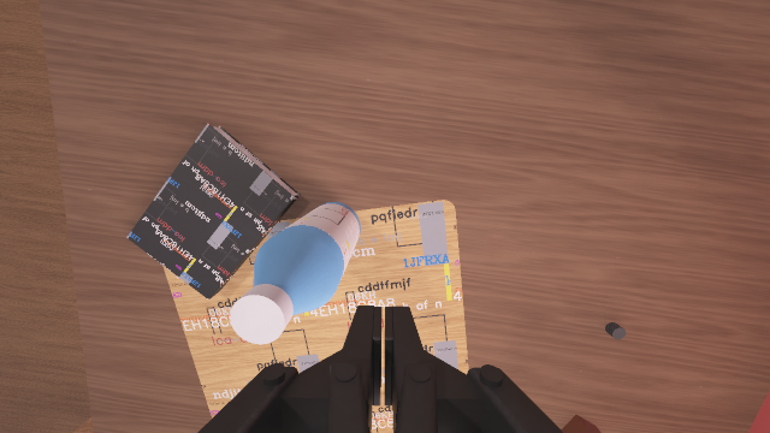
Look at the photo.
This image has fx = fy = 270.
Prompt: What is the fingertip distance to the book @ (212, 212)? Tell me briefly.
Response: 314 mm, roughly.

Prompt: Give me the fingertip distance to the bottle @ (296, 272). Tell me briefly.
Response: Around 102 mm to the bottle @ (296, 272).

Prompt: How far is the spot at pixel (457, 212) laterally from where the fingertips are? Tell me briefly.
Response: About 92 mm to the right.

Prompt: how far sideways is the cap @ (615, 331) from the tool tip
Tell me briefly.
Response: For the cap @ (615, 331): 301 mm to the right.

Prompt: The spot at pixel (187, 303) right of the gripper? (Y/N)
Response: N.

